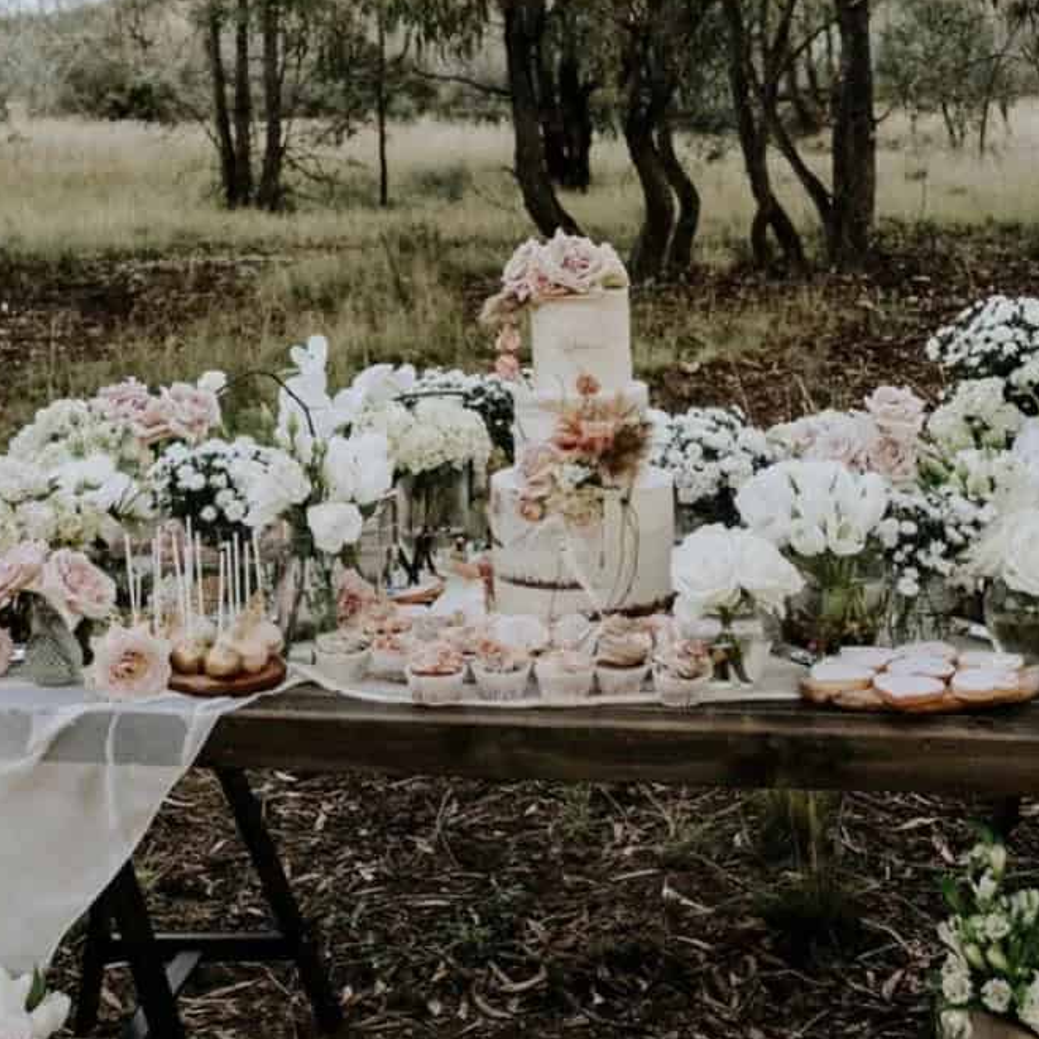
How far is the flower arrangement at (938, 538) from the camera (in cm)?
291.0
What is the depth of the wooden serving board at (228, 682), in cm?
284.4
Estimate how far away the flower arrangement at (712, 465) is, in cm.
340.8
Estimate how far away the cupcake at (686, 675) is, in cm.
277.3
